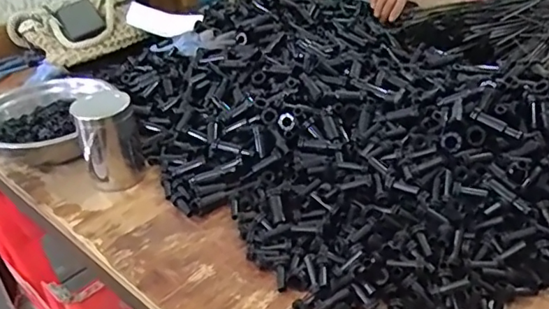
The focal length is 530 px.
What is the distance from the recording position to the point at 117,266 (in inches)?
23.93

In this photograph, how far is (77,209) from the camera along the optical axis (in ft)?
2.31

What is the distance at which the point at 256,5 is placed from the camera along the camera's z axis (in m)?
1.06

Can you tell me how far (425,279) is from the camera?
21.02 inches

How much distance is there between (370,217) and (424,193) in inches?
2.70

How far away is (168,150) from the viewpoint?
78.4 cm

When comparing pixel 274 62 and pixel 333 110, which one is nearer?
pixel 333 110

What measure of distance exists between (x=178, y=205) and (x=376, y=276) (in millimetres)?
278

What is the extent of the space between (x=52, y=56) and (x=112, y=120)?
0.43 metres

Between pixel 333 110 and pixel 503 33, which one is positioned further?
pixel 503 33

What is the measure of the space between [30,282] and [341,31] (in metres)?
0.86

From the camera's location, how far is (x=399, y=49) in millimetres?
1012

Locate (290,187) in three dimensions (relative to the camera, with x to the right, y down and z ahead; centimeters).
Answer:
(2.0, 4.1, 65.9)

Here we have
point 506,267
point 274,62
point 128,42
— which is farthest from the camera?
point 128,42

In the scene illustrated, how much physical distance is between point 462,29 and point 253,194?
0.55 m

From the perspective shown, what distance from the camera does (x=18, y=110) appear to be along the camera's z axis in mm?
864

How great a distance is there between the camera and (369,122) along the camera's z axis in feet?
2.36

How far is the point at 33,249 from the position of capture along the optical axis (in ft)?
3.77

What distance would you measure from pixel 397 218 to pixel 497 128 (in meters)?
0.20

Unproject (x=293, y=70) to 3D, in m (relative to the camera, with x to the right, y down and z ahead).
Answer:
(0.029, -0.130, 0.827)

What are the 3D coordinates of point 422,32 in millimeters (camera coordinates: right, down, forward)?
(286, -235, 1020)

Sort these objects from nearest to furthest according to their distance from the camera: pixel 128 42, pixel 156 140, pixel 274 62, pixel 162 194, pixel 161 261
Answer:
pixel 161 261
pixel 162 194
pixel 156 140
pixel 274 62
pixel 128 42

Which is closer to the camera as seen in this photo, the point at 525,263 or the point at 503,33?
the point at 525,263
